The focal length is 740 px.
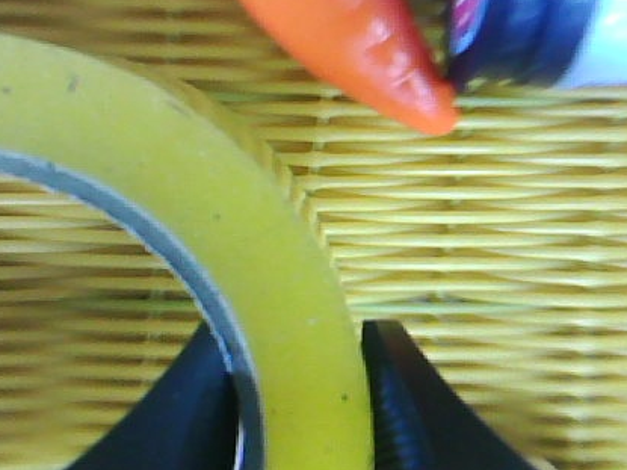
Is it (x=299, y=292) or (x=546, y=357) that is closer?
(x=299, y=292)

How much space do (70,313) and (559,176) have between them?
0.389 ft

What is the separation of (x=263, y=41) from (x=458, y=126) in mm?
49

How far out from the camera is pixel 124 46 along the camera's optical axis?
0.16m

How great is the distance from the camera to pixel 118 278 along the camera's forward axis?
17.3 centimetres

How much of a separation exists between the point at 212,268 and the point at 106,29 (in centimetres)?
9.6

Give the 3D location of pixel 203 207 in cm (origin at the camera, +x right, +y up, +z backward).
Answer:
(-1.3, 0.3, -8.6)

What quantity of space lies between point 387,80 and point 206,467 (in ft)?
0.31

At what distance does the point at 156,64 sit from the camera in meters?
0.17

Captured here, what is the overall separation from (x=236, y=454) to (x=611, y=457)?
116 mm

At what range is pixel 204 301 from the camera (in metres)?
0.09

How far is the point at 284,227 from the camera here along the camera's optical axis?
88 mm

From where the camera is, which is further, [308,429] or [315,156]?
[315,156]

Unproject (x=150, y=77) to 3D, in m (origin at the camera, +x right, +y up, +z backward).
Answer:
(-0.020, 0.019, -0.088)

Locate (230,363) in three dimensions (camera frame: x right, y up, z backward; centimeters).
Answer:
(-1.1, -1.6, -9.6)

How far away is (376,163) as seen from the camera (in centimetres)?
17.3

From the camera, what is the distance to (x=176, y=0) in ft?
0.53

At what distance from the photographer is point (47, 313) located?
0.568 ft

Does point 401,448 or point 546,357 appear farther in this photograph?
point 546,357

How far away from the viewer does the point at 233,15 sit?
0.16m
